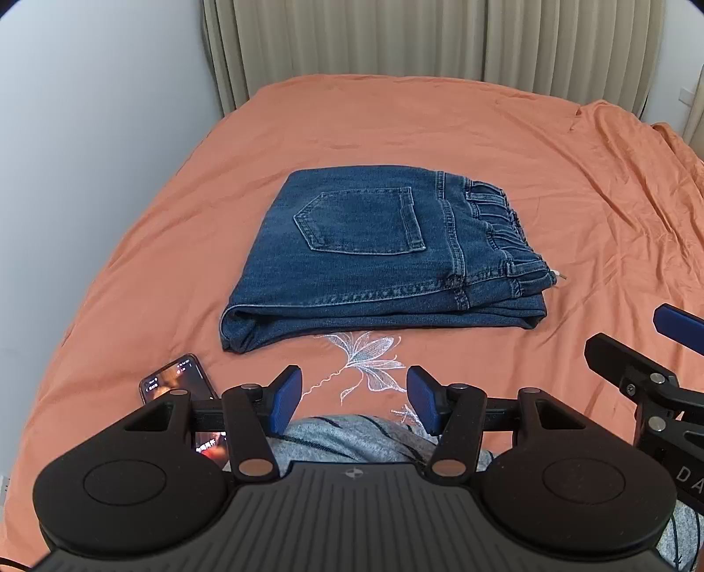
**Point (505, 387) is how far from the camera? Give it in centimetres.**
about 26.6 centimetres

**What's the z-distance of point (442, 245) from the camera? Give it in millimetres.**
about 314 millimetres

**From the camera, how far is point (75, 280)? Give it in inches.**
about 30.7 inches

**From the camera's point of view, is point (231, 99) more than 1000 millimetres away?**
yes

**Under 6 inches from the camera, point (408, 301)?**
no

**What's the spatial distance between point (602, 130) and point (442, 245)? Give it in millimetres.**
about 853 millimetres

